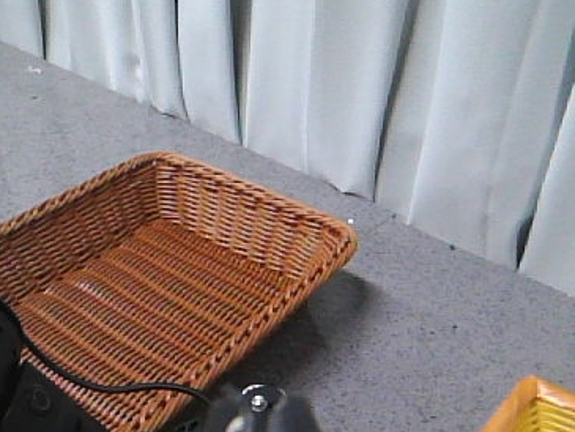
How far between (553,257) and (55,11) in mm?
683

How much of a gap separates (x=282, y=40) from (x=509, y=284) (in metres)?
0.318

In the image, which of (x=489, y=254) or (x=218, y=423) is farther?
(x=489, y=254)

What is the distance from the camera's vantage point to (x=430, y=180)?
2.352 feet

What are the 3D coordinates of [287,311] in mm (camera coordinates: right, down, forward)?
(0, 68, 545)

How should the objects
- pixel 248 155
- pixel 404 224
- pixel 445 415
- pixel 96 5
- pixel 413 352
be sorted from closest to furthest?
pixel 445 415, pixel 413 352, pixel 404 224, pixel 248 155, pixel 96 5

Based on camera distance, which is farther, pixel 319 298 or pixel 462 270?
pixel 462 270

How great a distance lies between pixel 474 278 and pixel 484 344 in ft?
0.289

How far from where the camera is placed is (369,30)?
0.710 meters

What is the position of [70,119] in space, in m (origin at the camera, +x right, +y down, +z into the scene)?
(-0.258, -0.115, 0.910)

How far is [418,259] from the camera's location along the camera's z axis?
0.718 metres

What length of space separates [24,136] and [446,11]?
1.605ft

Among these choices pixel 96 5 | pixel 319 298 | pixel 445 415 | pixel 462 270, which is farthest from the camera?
pixel 96 5

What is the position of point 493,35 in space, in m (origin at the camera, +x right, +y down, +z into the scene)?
(0.159, -0.139, 0.614)

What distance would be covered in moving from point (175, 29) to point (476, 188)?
38.5 cm

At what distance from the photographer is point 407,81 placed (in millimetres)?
726

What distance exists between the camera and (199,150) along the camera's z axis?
863 mm

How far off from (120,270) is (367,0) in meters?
0.321

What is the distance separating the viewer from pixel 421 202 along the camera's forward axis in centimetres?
74.3

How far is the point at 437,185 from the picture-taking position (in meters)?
0.715

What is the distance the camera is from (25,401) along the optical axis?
29.1cm

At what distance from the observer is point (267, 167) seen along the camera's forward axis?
843mm
